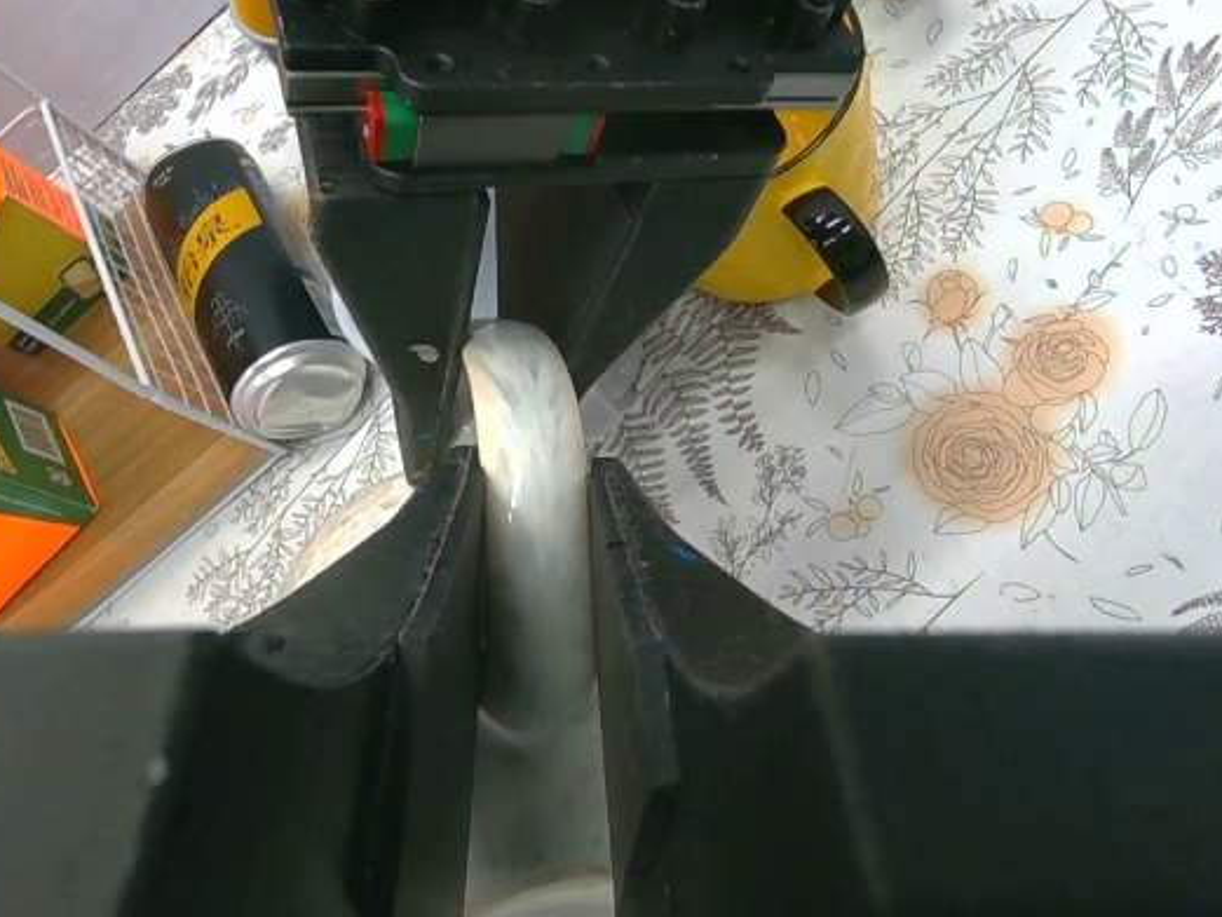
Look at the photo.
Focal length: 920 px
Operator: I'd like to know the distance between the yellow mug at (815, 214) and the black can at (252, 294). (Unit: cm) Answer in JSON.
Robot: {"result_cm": 22.2}
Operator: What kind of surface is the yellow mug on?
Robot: A white floral-patterned covering
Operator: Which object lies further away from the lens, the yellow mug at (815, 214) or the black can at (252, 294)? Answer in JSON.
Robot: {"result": "black can"}
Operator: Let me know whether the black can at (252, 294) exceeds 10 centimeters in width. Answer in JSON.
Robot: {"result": false}
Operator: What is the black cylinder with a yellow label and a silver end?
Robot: It is a drink can.
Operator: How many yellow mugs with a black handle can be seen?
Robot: There is one yellow mug with a black handle.
